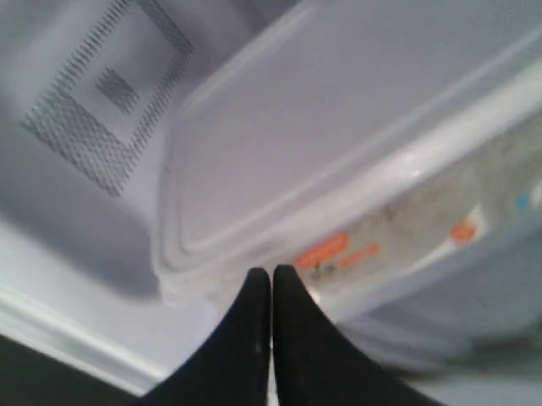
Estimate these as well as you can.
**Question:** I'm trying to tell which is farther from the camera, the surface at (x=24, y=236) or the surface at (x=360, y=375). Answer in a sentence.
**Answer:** The more distant is the surface at (x=24, y=236).

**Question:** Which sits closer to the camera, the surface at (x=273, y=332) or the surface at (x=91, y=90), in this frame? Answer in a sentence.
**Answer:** The surface at (x=273, y=332) is closest.

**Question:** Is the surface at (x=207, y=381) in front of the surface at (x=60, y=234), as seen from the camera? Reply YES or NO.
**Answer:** YES

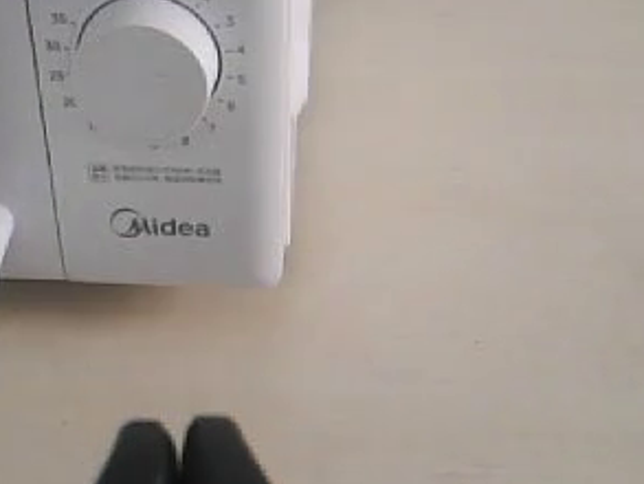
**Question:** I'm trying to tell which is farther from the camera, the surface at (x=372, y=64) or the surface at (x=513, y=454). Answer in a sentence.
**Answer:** The more distant is the surface at (x=372, y=64).

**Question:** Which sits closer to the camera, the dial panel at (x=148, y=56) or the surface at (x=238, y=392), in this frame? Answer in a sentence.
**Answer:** The dial panel at (x=148, y=56) is closest.

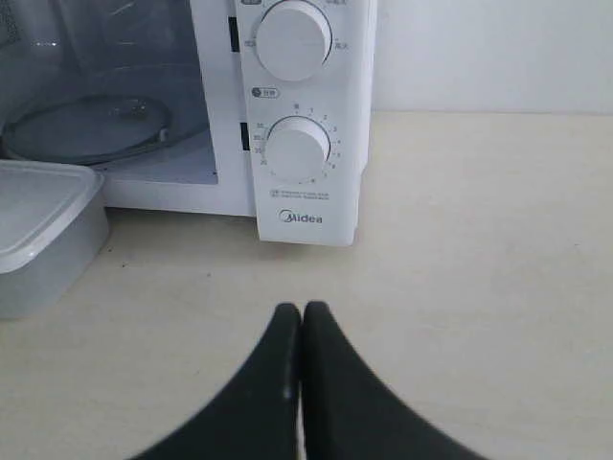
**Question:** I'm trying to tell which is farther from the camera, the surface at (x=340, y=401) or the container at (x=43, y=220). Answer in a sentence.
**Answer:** The more distant is the container at (x=43, y=220).

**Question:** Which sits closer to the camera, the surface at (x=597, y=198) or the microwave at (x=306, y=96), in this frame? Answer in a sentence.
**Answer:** The microwave at (x=306, y=96) is closest.

